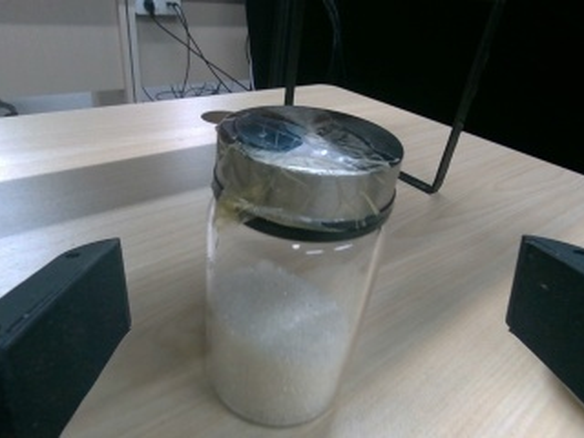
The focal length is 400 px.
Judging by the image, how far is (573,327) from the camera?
0.08 m

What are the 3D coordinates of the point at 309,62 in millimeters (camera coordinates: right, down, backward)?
(68, -620, -1574)

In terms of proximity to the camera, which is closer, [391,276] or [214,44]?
[391,276]

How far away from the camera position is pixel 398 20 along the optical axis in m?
1.22

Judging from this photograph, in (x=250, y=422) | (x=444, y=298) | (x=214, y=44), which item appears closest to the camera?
(x=250, y=422)

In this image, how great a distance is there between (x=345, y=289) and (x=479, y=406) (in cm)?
10.8

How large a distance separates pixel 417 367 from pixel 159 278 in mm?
173

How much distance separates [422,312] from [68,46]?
1.58m

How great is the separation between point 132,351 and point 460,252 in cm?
25.7

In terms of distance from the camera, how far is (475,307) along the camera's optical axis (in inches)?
10.76

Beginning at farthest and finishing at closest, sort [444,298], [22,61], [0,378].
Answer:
[22,61] > [444,298] > [0,378]

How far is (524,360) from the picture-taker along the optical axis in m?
0.24

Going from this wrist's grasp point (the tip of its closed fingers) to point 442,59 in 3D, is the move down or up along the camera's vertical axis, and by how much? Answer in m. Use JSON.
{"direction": "up", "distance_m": 0.463}

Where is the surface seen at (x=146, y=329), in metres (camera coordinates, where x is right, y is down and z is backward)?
(-0.085, 0.064, -0.229)

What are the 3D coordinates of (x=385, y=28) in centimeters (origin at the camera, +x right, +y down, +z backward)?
(29.7, -60.5, -125.7)

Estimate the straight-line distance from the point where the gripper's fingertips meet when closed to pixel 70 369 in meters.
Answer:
0.07

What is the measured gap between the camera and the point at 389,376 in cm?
21.6

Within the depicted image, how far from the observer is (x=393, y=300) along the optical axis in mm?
269

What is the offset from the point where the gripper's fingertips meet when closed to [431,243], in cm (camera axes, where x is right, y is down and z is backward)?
(10.9, 1.3, -22.0)

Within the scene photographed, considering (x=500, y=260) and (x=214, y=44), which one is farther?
(x=214, y=44)

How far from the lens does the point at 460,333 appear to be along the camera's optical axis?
0.25m

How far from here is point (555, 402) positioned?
0.21 metres

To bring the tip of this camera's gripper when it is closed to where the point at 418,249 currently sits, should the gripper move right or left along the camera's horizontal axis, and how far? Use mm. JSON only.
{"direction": "right", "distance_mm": 96}

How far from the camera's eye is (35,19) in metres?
1.28

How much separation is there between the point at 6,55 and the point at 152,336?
148.8 cm

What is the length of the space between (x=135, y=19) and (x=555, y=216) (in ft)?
5.18

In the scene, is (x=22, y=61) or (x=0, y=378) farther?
(x=22, y=61)
